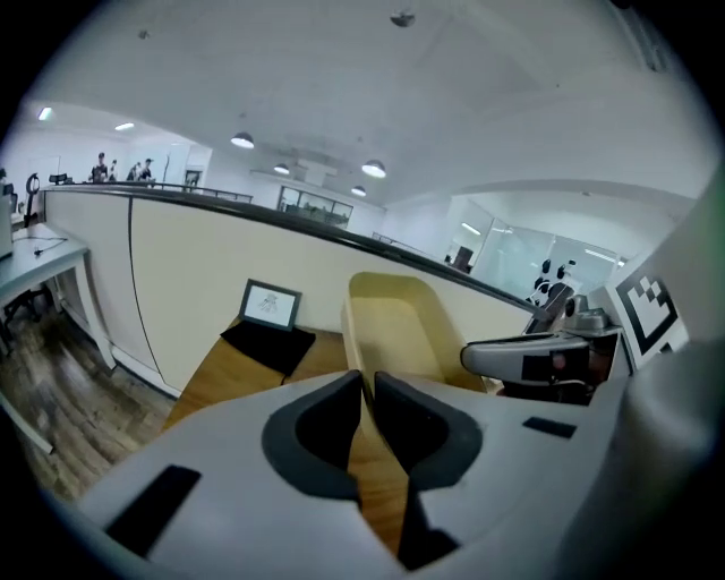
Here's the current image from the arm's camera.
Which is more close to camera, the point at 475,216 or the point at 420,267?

the point at 420,267

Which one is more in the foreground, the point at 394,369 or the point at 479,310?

the point at 394,369

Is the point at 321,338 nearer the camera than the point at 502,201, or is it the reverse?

the point at 321,338

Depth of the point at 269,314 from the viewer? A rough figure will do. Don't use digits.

sixteen inches

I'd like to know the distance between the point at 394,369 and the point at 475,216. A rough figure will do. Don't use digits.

one hundred sixty-two inches

